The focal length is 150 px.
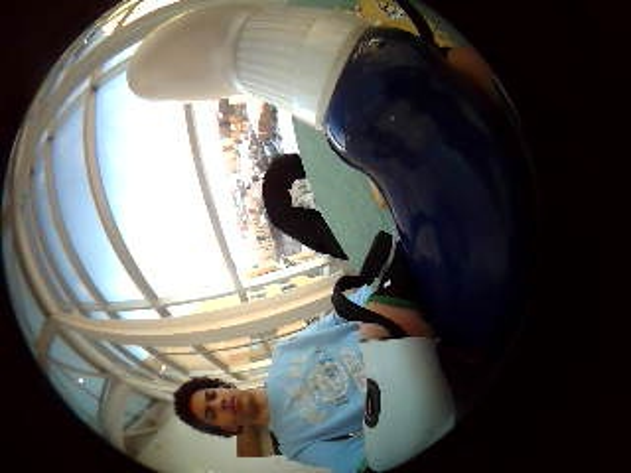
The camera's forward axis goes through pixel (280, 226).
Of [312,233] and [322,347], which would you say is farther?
[312,233]

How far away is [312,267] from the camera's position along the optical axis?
1859 millimetres

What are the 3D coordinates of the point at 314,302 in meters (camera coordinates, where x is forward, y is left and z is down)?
(1.397, -0.345, 0.759)

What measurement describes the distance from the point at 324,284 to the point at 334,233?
1.36 meters

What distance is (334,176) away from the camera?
0.34 meters

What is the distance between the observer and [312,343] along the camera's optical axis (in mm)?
408

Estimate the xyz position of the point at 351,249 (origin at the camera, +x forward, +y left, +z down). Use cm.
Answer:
(37.8, -19.1, 6.1)

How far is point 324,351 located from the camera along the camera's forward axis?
367 mm

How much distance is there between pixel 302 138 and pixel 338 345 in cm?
62.5

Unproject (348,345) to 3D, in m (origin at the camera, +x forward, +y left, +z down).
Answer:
(0.346, -0.199, 0.350)

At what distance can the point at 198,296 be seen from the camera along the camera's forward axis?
1.62 meters

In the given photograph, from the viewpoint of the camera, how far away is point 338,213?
1.266 feet

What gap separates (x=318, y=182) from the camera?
0.42 meters

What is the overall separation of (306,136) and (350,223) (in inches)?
10.24

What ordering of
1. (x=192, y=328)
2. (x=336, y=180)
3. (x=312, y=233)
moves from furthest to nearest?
1. (x=192, y=328)
2. (x=312, y=233)
3. (x=336, y=180)

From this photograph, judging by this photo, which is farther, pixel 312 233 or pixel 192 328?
pixel 192 328

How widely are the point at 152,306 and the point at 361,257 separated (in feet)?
7.86

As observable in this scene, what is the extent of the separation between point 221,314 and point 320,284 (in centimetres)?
111.9

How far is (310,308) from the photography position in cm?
140.0

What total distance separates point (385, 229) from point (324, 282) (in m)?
1.53

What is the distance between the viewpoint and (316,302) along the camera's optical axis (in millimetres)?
1402

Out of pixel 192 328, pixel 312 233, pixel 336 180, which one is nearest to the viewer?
pixel 336 180
